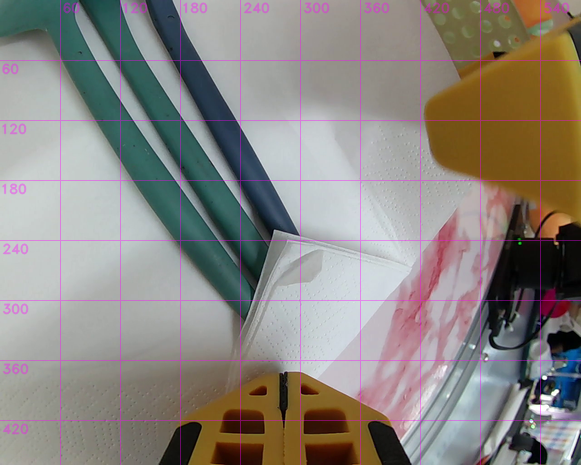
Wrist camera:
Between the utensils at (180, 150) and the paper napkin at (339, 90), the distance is 7.2 centimetres.
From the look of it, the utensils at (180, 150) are 7.3 centimetres from the camera.
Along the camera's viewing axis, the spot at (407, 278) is 14.2 centimetres out.
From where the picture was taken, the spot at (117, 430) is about 6.2 centimetres away.
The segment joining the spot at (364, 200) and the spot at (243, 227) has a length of 5.7 centimetres.
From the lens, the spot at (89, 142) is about 6.2 centimetres away.
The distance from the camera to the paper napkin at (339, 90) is 11.2 centimetres.
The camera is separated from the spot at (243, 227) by 8.4 centimetres.
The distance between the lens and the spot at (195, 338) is 7.9 centimetres.
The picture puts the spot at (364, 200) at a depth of 11.9 centimetres.
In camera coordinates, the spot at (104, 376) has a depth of 6.2 centimetres.
